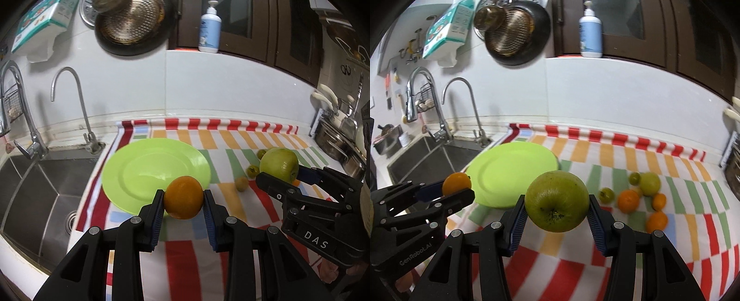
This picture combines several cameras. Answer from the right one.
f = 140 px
In this picture, how far from the camera is the green apple at (556,201)?

91 millimetres.

The green apple at (556,201): how wide?

47 millimetres.

